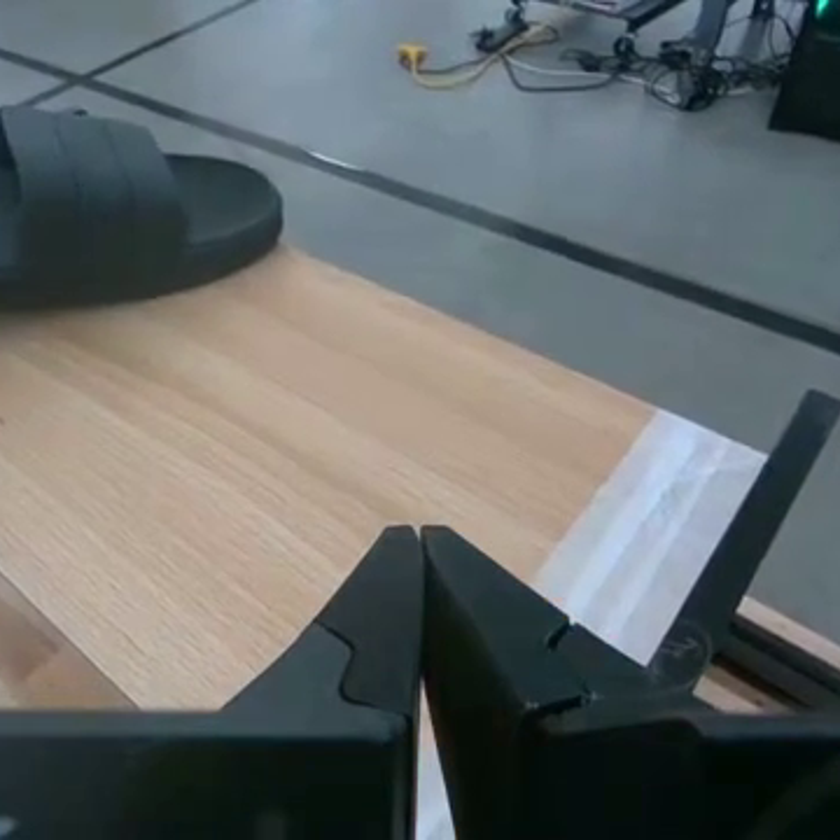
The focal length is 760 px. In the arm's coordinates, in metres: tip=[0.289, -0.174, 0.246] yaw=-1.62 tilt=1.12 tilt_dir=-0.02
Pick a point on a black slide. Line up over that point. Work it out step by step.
Black slide: at (92, 222)
Spot straight below the gripper: (417, 813)
Gap right in the picture ≈ -0.124 m
Gap up in the picture ≈ 0.224 m
Picture right, in the arm's axes = (cos(yaw), sin(yaw)) = (cos(-1.62), sin(-1.62)) = (-0.049, -0.999)
Picture up, in the arm's axes = (-sin(yaw), cos(yaw)) = (0.999, -0.049)
Move = gap right × picture right + gap up × picture up = -0.124 × (-0.049, -0.999) + 0.224 × (0.999, -0.049) = (0.230, 0.113) m
New position = tip + move = (0.289, -0.174) + (0.230, 0.113) = (0.519, -0.061) m
Distance to move = √(0.230² + 0.113²) = 0.256 m
Lined up to begin with (within 0.02 m)? 0.256 ≥ 0.02, so no
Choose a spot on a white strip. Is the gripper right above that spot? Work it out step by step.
White strip: at (626, 563)
Spot straight below the gripper: (417, 813)
Gap right in the picture ≈ 0.070 m
Gap up in the picture ≈ 0.070 m
Picture right, in the arm's axes = (cos(yaw), sin(yaw)) = (cos(-1.62), sin(-1.62)) = (-0.049, -0.999)
Picture up, in the arm's axes = (-sin(yaw), cos(yaw)) = (0.999, -0.049)
Move = gap right × picture right + gap up × picture up = 0.070 × (-0.049, -0.999) + 0.070 × (0.999, -0.049) = (0.067, -0.073) m
New position = tip + move = (0.289, -0.174) + (0.067, -0.073) = (0.356, -0.247) m
Distance to move = √(0.067² + (-0.073)²) = 0.099 m
Lined up (within 0.02 m)? 0.099 ≥ 0.02, so no
